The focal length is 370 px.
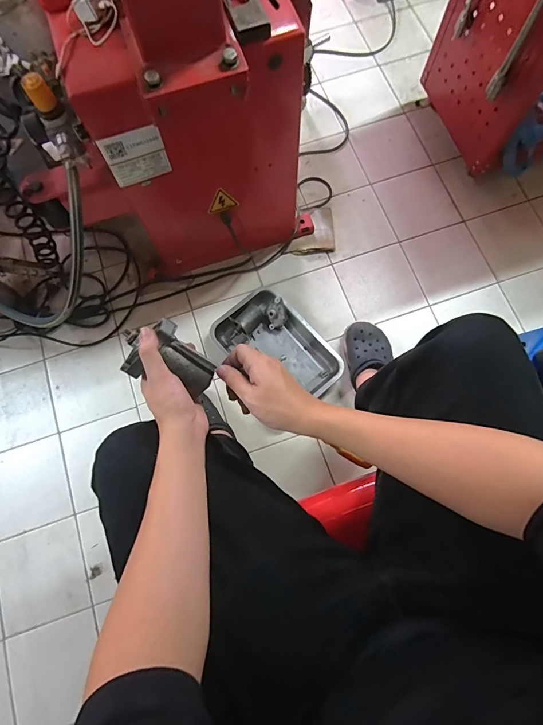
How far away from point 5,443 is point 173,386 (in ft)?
2.690

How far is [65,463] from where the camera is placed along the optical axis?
3.006 ft

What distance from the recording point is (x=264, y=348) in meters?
0.975

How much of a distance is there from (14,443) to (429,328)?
1.111 meters

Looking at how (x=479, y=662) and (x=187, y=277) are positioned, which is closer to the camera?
(x=479, y=662)

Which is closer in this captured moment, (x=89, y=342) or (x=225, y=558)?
(x=225, y=558)

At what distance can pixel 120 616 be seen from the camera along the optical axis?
28.4 cm

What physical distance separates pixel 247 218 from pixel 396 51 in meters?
0.843

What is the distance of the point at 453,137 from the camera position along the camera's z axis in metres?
1.069

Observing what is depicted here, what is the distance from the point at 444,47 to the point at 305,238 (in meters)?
0.607

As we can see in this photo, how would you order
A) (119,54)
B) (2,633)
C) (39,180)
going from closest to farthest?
(119,54) < (39,180) < (2,633)

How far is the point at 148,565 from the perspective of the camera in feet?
1.007

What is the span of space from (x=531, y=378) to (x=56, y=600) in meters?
1.034

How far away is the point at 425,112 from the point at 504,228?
44.3 centimetres

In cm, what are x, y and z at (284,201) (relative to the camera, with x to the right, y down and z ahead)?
(3.4, -41.9, 96.5)

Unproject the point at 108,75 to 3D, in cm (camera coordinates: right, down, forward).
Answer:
(-24.1, -42.3, 54.9)

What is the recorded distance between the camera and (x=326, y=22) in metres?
1.272

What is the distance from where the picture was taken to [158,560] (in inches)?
12.19

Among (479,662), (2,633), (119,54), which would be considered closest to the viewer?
(479,662)

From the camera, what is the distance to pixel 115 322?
3.295 ft

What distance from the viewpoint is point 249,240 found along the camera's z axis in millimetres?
1045

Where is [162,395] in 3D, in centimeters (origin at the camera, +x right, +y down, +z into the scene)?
(-11.0, 3.3, 37.6)
